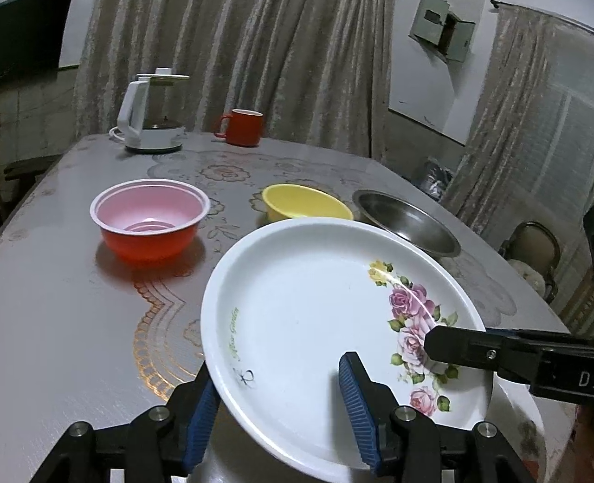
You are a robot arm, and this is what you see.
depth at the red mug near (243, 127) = 25.8 inches
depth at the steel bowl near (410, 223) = 17.4 inches
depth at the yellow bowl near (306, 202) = 15.6 inches
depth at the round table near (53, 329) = 5.9 inches
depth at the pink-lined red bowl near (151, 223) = 11.3 inches
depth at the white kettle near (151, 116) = 19.1 inches
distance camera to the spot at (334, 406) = 4.3 inches
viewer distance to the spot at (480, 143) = 81.8 inches
